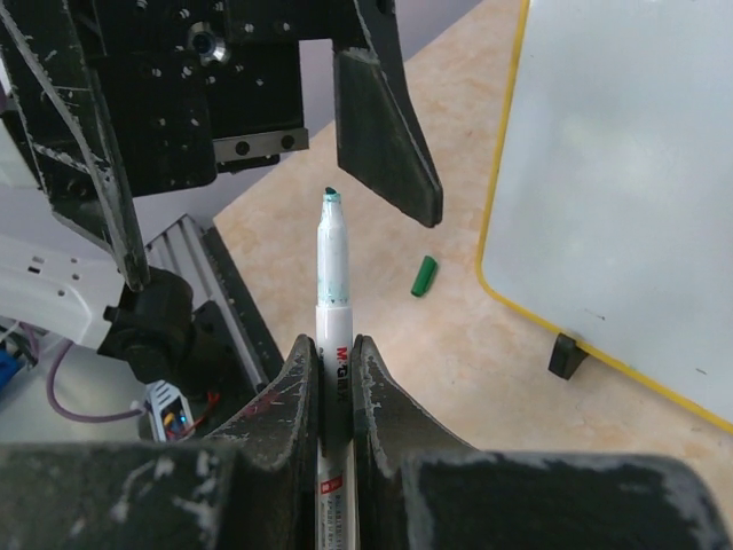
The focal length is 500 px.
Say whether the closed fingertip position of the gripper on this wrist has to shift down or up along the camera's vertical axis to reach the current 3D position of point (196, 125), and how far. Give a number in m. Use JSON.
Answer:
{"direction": "up", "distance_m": 0.078}

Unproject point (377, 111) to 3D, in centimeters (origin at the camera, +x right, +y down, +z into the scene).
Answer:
(0.4, -5.5, 16.6)

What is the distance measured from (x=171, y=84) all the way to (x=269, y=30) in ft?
0.14

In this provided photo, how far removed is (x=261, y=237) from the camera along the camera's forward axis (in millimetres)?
641

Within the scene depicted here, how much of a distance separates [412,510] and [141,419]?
23.05 inches

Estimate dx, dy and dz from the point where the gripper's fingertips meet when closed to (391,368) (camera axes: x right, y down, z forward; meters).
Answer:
(0.029, 0.062, 0.297)

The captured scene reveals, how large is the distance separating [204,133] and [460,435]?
29.8cm

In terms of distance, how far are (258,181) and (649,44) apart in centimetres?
58.5

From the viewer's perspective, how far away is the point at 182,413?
0.52m

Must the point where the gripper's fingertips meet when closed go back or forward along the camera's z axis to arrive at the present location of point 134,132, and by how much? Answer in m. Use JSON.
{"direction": "forward", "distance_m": 0.028}

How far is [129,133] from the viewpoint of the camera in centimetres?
17.6

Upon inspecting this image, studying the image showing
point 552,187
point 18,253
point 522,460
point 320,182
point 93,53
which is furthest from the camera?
point 320,182

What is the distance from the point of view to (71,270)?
403 mm

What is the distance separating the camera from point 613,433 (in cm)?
33.9

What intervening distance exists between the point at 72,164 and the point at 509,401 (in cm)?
33.1

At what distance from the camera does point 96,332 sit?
40.8 cm

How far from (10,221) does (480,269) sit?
61.0 cm

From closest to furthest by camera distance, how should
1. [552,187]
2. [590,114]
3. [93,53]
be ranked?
[93,53]
[590,114]
[552,187]

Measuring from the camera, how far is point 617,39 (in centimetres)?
27.9

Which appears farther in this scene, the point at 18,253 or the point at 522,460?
the point at 18,253

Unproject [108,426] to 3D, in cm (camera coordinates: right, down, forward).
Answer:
(-29.7, 17.5, 55.8)

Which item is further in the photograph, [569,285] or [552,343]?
[552,343]

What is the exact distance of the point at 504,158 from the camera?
0.36m

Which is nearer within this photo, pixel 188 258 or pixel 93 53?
pixel 93 53

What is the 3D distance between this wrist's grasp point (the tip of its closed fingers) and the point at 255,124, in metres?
0.11

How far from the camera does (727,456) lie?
0.31 metres

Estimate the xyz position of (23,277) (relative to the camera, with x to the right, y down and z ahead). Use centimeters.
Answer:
(-27.0, 0.2, 37.9)
